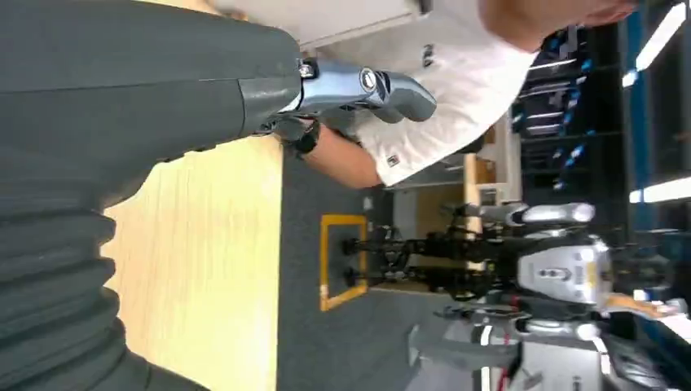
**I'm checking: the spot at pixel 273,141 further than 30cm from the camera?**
Yes.

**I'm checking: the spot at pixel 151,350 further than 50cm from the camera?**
No.

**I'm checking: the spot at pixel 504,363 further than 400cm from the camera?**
No.

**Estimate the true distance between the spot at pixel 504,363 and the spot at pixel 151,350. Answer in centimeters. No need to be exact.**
Going straight from the spot at pixel 504,363 to the spot at pixel 151,350 covers 342cm.

